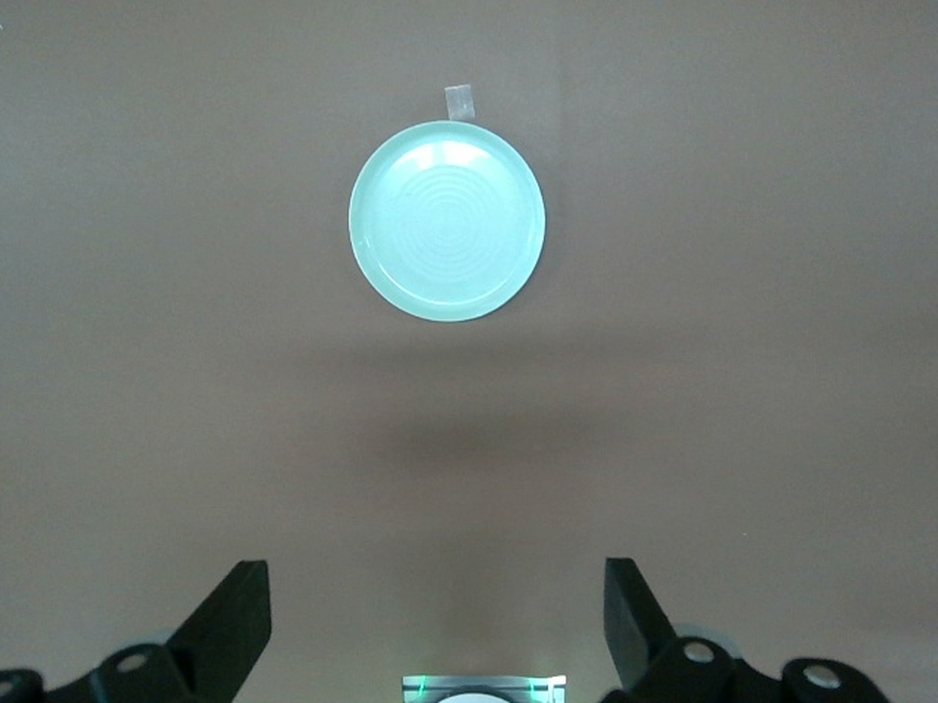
Along the gripper's pointing direction, the plate near (447, 204) lies ahead of the fingertips by 396 millimeters.
In this camera frame, the fingers aim at the plate near (447, 204) once they move up.
